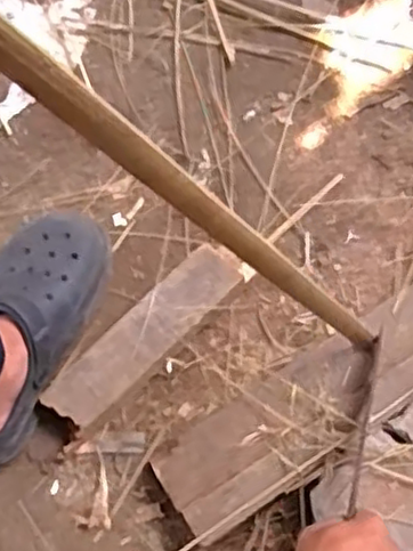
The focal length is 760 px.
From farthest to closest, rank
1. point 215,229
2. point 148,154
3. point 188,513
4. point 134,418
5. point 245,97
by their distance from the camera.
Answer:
point 245,97 → point 134,418 → point 188,513 → point 215,229 → point 148,154

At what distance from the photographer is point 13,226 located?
0.894 metres

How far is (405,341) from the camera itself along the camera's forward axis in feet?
2.457

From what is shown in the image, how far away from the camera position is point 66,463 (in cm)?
78.4

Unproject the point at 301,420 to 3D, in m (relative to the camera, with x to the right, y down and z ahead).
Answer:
(0.091, 0.139, 0.723)

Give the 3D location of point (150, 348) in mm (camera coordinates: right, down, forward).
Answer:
(-57, 75, 777)

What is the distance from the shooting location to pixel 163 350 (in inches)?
30.59

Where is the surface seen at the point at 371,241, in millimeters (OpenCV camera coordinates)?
(183, -38, 835)

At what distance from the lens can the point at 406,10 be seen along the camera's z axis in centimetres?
90.4

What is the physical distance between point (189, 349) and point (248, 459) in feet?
0.469

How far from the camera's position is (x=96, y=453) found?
785mm

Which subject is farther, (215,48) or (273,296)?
(215,48)

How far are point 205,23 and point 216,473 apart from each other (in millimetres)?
531

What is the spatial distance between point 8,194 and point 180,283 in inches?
9.99

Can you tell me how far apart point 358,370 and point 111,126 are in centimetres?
44.0

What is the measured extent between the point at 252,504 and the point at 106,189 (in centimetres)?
40.1

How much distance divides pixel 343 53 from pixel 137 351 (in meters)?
0.431

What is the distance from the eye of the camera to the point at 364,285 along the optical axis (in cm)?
82.4

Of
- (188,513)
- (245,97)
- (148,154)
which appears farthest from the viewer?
(245,97)

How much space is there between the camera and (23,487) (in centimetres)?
77.9

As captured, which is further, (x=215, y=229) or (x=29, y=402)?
(x=29, y=402)

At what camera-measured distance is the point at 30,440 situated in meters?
0.789

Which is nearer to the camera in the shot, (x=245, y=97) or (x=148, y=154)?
(x=148, y=154)
